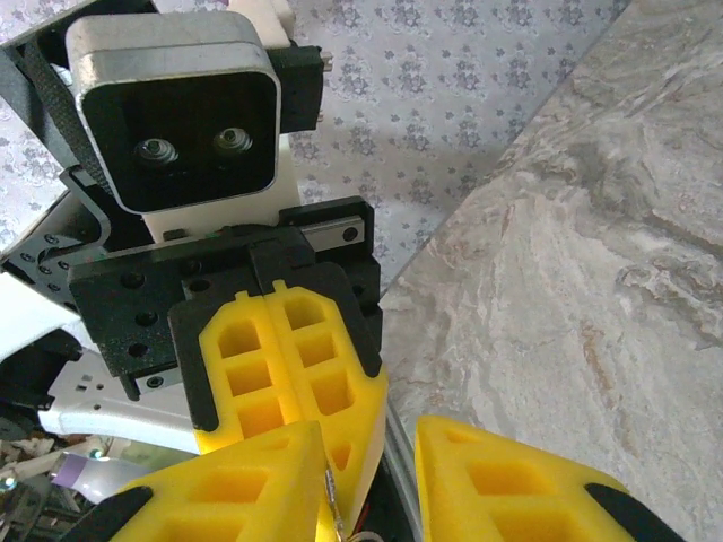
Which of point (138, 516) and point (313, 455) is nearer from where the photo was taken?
point (138, 516)

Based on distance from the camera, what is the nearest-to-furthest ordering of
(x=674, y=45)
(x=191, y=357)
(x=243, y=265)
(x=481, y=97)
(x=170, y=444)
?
(x=191, y=357) < (x=243, y=265) < (x=170, y=444) < (x=674, y=45) < (x=481, y=97)

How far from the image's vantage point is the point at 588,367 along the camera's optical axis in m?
0.374

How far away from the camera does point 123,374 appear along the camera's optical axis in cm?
15.1

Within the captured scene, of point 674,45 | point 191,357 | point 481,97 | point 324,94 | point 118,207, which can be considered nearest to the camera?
point 191,357

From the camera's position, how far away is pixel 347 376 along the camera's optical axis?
116 mm

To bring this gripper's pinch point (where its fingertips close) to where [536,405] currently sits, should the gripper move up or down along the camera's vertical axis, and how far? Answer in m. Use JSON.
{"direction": "down", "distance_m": 0.085}

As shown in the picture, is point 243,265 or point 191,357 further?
point 243,265

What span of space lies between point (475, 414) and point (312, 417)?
0.372 metres

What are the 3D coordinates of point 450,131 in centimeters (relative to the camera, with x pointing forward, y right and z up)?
(69.2, 13.7, 22.0)

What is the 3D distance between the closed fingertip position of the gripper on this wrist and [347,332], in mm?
35

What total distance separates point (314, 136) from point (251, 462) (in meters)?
0.622

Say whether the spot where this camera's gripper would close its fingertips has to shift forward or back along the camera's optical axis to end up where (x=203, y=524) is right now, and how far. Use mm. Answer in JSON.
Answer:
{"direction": "back", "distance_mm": 34}

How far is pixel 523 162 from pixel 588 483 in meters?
0.596

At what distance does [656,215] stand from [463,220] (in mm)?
270

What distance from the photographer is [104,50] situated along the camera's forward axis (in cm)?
8.9

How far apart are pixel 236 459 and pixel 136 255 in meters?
0.086

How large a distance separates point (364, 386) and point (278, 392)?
0.022 m

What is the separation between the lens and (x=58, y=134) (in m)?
0.190

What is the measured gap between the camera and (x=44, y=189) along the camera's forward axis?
591 mm

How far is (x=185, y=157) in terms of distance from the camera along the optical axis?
108 millimetres

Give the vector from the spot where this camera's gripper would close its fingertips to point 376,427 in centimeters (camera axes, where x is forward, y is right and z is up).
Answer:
(1.8, 0.2, -0.4)

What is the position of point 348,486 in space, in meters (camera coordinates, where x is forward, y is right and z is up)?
(0.101, -0.003, -0.050)

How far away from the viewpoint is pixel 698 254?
0.352m

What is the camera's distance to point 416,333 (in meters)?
0.586

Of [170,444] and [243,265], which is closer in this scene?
[243,265]

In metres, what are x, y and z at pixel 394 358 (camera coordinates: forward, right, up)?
(0.593, 0.043, -0.117)
